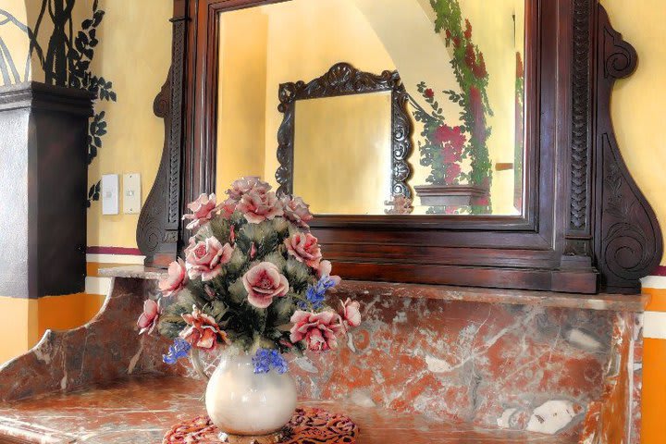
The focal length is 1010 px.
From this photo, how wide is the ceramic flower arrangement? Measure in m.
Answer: 0.39
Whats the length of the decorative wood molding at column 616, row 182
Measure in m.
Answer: 0.63
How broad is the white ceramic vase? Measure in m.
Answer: 0.18
